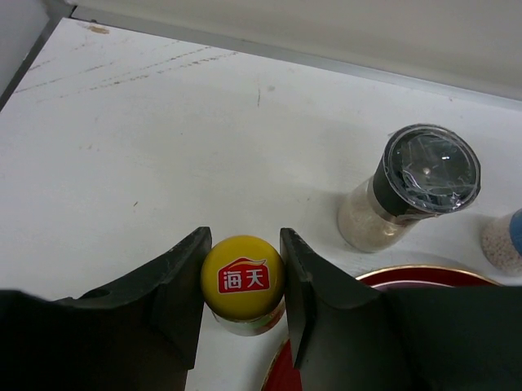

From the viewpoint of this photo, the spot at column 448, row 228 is 12.6 inches away.
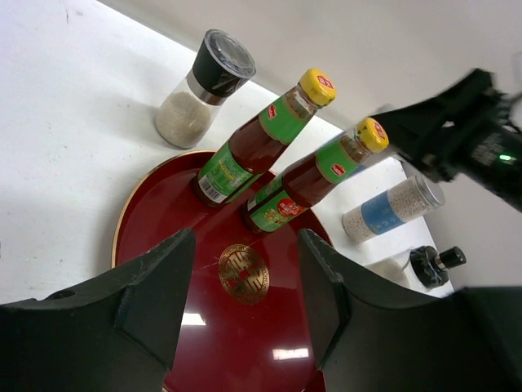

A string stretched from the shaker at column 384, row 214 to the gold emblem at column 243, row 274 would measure 10.0 inches.
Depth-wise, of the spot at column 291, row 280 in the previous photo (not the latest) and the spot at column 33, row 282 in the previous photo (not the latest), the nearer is the spot at column 291, row 280 in the previous photo (not the latest).
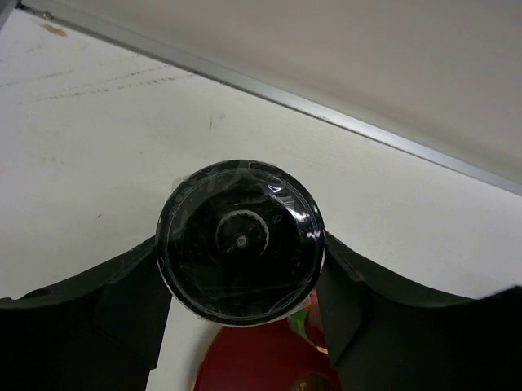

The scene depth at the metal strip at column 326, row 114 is 19.0 inches.
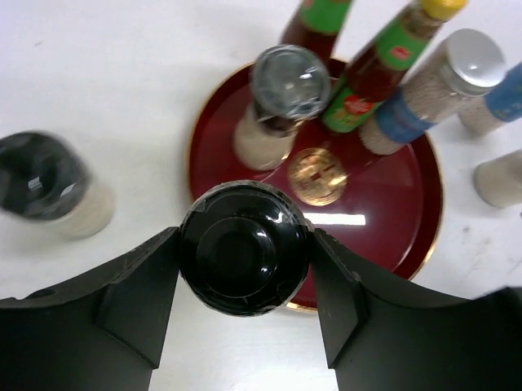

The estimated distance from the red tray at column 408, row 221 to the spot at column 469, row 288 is 4.3 inches.
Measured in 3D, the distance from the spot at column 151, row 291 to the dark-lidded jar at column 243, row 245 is 1.5 inches.
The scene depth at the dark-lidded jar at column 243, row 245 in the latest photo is 5.0 inches.
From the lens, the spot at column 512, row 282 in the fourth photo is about 15.4 inches away.
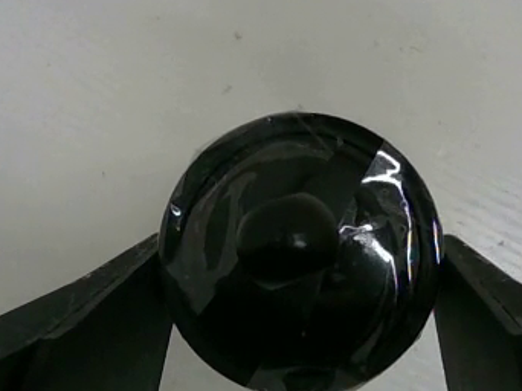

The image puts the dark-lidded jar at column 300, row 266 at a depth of 4.3 inches.
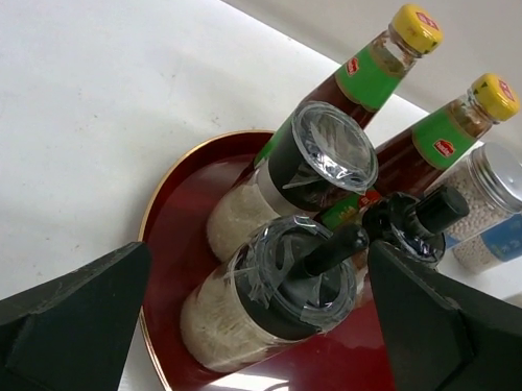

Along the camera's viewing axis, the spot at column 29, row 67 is 12.6 inches out.
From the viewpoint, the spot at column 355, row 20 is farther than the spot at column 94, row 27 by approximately 7.6 inches.
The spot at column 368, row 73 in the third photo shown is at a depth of 15.2 inches.
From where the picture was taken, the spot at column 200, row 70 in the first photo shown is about 15.4 inches away.
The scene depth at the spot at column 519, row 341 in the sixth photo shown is 2.3 inches.
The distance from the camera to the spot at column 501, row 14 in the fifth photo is 9.7 inches.
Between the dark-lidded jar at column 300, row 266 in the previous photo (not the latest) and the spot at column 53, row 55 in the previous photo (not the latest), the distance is 7.9 inches.
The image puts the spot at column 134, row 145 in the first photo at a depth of 14.0 inches.
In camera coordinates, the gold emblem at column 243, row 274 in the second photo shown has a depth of 14.2 inches.
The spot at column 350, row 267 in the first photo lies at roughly 12.1 inches from the camera.
